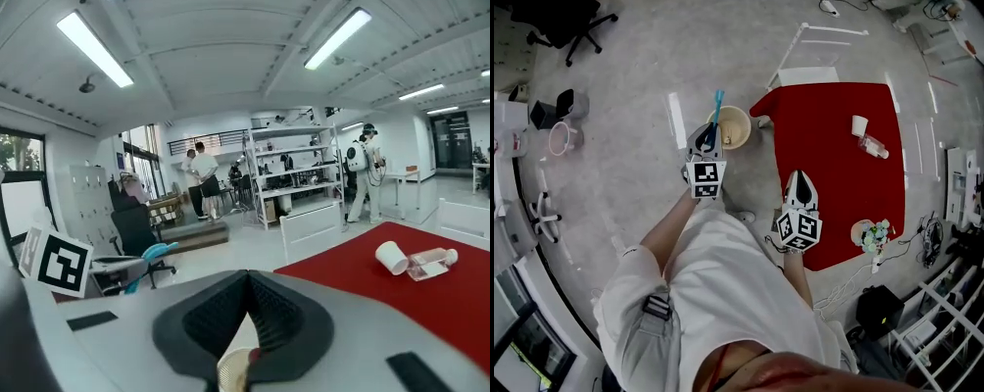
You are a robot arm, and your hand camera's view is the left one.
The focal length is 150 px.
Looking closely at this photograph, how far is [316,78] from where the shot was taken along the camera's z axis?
7.891 feet

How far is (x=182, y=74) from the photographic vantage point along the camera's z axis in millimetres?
1871

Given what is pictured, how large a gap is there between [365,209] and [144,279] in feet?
13.436

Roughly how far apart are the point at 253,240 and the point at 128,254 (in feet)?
5.999

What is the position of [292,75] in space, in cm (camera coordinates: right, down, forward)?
(90.6, -235.8, 234.9)

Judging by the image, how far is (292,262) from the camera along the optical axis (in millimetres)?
689

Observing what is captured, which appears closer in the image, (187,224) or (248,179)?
(187,224)

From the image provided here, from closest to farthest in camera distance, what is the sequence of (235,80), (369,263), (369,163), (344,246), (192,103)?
(369,263) < (344,246) < (369,163) < (235,80) < (192,103)

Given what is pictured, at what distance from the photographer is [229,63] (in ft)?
6.055

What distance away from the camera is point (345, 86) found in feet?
8.319

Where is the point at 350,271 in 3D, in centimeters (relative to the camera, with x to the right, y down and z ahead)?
(29.1, 21.1, 32.6)

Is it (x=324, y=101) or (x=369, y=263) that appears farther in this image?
(x=324, y=101)

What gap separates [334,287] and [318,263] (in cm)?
10.7

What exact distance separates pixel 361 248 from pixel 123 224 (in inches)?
94.80

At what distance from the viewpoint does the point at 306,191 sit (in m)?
3.509

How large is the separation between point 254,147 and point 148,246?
7.446ft

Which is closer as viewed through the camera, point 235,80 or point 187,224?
point 235,80

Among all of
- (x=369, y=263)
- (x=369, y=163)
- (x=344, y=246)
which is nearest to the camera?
(x=369, y=263)

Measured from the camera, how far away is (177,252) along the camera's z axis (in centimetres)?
236.6

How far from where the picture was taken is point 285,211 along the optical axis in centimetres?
286.8

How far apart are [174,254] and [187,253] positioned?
24.8 centimetres

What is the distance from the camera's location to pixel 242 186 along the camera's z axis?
435.5 cm

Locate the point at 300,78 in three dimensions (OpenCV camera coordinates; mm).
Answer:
(1112, -2416, 2459)
